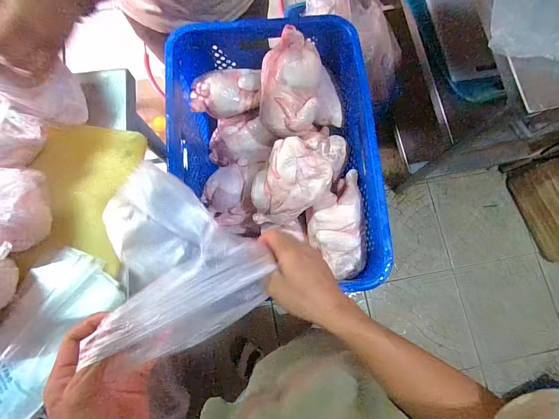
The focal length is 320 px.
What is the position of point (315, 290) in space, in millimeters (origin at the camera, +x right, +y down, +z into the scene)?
(41, 93, 363)

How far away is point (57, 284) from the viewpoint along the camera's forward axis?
46.8 cm

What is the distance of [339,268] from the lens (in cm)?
58.3

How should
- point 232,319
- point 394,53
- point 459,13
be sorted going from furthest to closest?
point 394,53
point 459,13
point 232,319

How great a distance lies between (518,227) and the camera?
4.682 ft

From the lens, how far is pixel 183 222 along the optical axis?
0.356m

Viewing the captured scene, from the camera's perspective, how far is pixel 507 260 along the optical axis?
1.394 meters

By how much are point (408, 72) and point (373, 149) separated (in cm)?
92.0

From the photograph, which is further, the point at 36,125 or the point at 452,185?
the point at 452,185

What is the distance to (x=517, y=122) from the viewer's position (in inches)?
37.54

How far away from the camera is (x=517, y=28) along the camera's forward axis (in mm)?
651

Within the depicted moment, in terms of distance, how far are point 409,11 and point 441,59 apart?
22.0 centimetres

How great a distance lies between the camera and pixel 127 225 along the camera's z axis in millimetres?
359

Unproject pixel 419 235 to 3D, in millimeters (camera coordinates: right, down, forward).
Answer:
(626, 119, 1421)

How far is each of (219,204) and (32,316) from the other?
1.165 ft

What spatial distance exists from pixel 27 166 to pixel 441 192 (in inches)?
58.29

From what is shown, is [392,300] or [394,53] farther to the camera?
[392,300]

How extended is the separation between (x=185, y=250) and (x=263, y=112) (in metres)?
0.358

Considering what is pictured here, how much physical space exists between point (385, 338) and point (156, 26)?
0.780 m

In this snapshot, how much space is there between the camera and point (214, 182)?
67.0 centimetres

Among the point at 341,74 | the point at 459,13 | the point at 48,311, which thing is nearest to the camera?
the point at 48,311

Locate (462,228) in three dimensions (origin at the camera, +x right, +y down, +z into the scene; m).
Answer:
(0.822, 0.084, 1.421)

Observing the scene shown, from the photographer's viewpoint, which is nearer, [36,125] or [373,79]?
[36,125]
